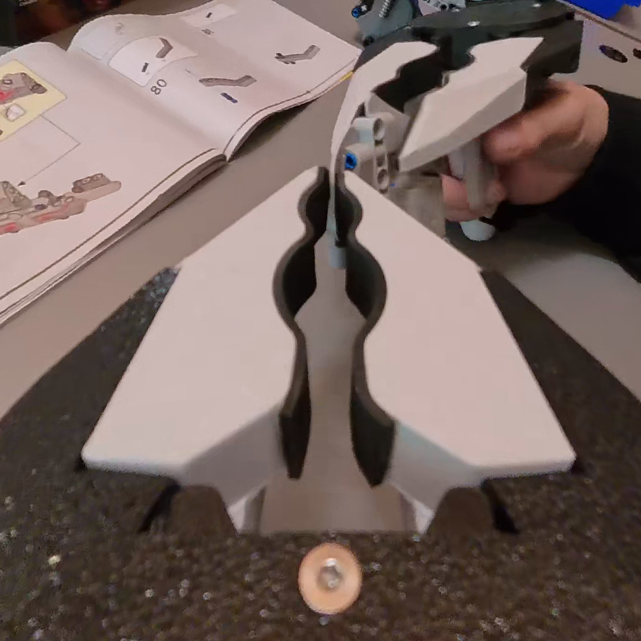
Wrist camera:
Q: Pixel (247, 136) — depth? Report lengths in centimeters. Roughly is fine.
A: about 30 cm
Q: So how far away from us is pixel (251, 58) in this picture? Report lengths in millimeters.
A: about 340 mm
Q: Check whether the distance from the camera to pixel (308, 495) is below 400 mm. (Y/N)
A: Y
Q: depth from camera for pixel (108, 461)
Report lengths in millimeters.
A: about 70 mm
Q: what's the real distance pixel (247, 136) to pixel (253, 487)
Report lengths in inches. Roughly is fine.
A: about 10 in
